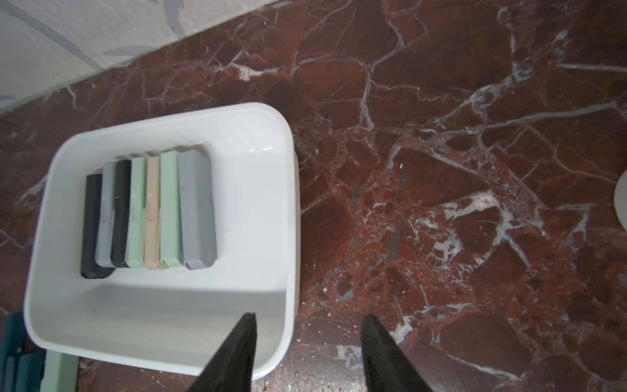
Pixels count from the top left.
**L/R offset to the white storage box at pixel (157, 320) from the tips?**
19.9 centimetres to the left, approximately.

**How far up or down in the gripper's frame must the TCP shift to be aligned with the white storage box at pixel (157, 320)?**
Move the gripper 18.0 centimetres down.

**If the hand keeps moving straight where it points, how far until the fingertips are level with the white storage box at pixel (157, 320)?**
13.0 centimetres more.

